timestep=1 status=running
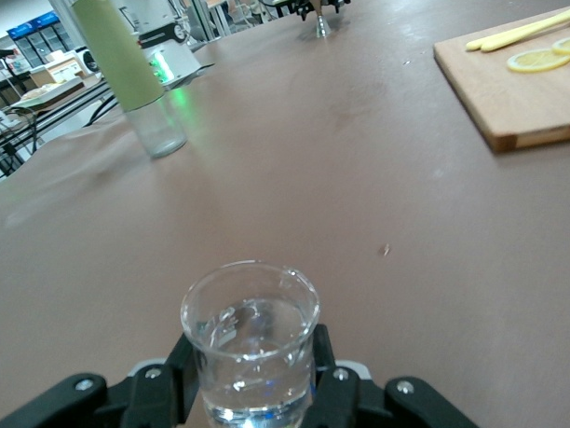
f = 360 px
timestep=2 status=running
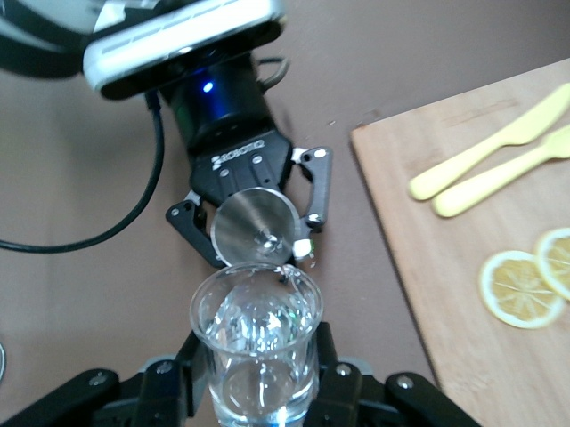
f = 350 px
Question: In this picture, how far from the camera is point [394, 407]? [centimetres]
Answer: about 10.2cm

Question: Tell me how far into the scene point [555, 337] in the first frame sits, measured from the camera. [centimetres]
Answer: about 17.9cm

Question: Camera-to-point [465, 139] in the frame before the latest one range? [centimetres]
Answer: about 34.6cm

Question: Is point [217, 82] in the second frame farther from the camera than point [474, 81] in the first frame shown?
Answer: nope

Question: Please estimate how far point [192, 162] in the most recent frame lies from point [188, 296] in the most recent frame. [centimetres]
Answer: about 15.9cm

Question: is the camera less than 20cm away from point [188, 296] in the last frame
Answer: nope

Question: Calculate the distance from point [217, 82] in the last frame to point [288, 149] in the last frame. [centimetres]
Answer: about 5.9cm

